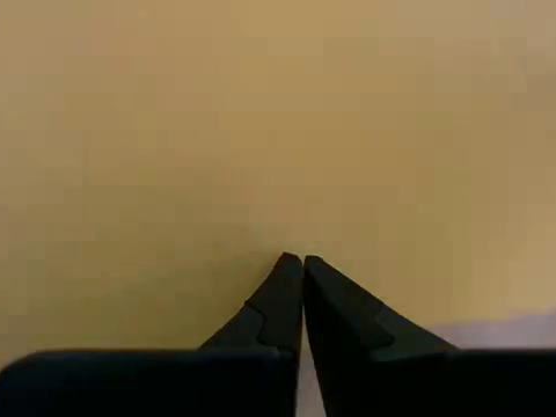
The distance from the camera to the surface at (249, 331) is 0.06 meters.
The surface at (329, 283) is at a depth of 0.08 meters.
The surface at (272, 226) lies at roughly 0.11 meters from the camera.
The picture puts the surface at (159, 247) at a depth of 0.10 meters.
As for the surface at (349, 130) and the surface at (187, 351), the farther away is the surface at (349, 130).
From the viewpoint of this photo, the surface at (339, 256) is 0.12 meters away.
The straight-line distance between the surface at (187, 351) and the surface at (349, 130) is 0.10 meters.
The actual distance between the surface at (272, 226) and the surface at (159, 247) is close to 0.03 meters.
